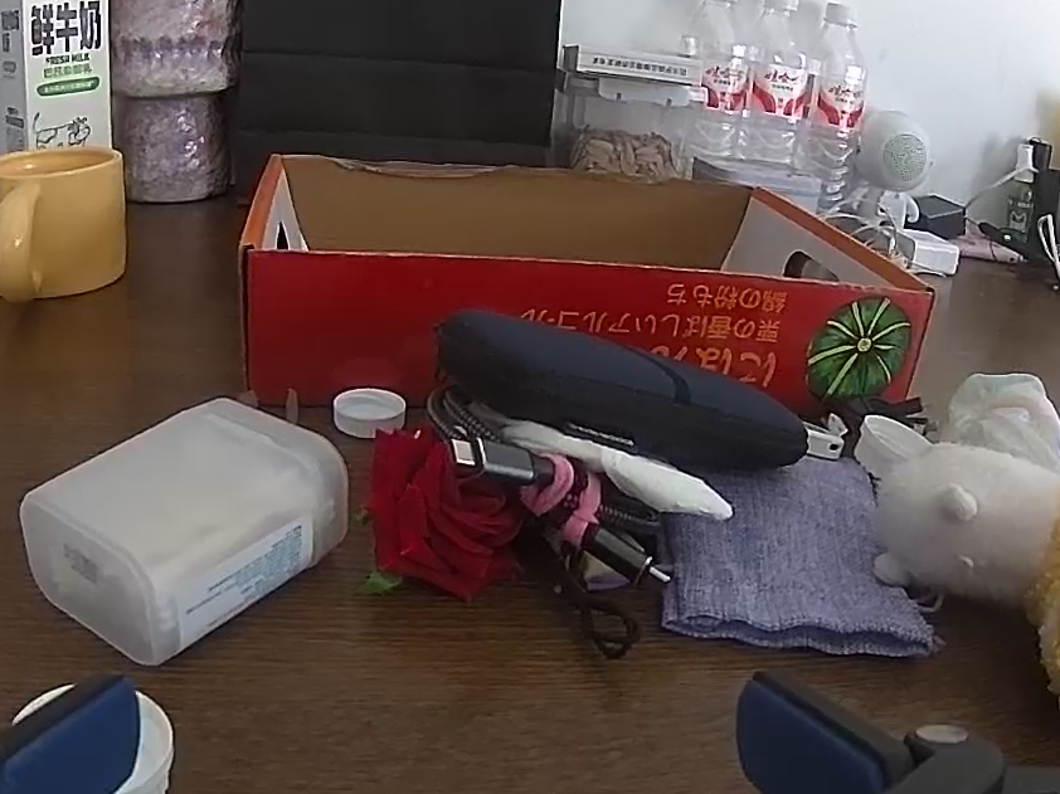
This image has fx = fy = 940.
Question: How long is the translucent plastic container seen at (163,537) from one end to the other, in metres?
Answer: I'd put the translucent plastic container seen at (163,537) at 0.097 m.

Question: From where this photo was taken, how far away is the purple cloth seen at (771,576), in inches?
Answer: Looks like 11.5 in.

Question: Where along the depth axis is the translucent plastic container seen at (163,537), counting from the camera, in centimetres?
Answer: The camera is 24.8 cm from the translucent plastic container seen at (163,537).

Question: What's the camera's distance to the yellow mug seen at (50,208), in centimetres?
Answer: I'd estimate 48.8 cm.

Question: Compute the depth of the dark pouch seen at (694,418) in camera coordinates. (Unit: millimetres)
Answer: 309 mm or so.

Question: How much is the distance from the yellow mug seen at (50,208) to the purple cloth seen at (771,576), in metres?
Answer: Best guess: 0.421 m.

